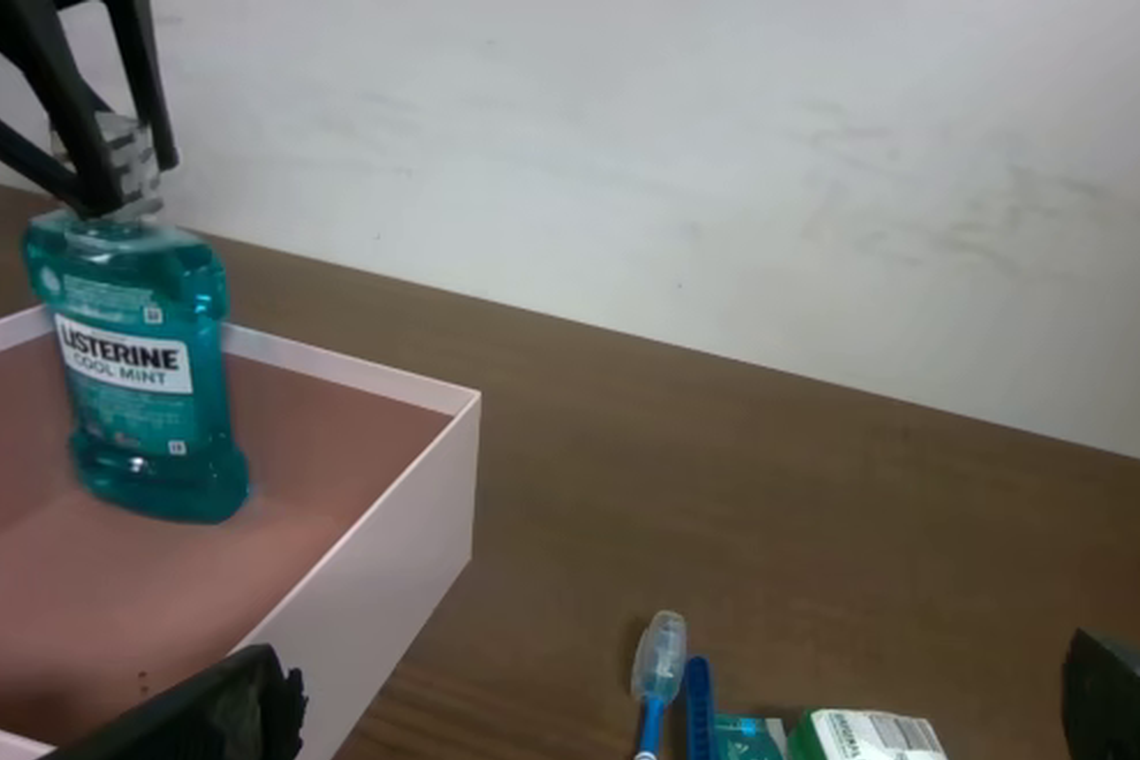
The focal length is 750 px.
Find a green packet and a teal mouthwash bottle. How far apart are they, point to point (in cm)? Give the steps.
Green packet: at (749, 738), depth ≈ 29.1 cm
Teal mouthwash bottle: at (125, 272), depth ≈ 28.5 cm
Offset in the image plane ≈ 30.1 cm
Depth offset = 29.1 - 28.5 = 0.6 cm
Distance = √(offset in the image plane² + depth offset²) = √(30.1² + 0.6²) = 30.1 cm
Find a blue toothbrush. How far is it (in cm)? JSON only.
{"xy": [662, 646], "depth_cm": 30.9}
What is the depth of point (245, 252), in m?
0.655
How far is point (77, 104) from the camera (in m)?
0.248
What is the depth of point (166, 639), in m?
0.292
